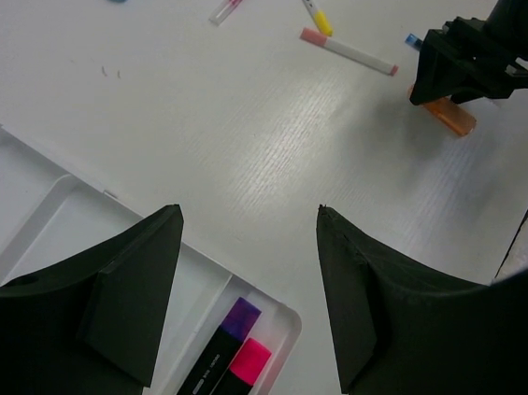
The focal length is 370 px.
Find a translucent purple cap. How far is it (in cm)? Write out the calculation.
Pixel: (243, 315)
Edge pixels: (230, 334), (250, 304)
Size in the image = sqrt((250 - 230)^2 + (334 - 304)^2) = 36 px
Real size ≈ 3.2 cm
Distance from the camera = focal length * real size / size in the image = 370 * 3.2 / 36 = 32.9 cm
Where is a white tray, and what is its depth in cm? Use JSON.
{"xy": [31, 213], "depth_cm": 33.4}
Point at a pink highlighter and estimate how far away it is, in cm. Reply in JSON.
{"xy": [249, 362], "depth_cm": 33.1}
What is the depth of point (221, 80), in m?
0.418
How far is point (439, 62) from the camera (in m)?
0.357
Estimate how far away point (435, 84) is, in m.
0.371
